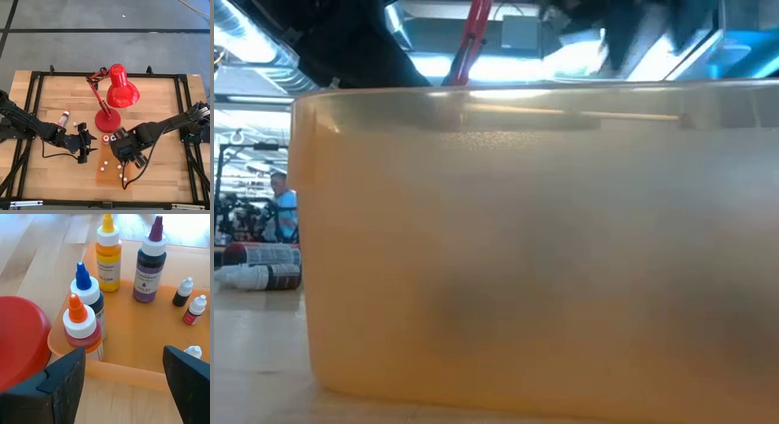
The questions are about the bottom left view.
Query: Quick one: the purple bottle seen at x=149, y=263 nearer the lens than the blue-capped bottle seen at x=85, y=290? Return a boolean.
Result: False
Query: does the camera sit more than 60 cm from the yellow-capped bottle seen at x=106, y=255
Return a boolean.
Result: False
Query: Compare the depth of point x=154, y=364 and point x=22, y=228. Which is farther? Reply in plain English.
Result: I think point x=22, y=228.
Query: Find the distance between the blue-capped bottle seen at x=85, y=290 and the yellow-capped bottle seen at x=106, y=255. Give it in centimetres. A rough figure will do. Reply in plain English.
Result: I get 9 cm.
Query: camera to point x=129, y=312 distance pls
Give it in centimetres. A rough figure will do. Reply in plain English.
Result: Point x=129, y=312 sits about 28 cm away.
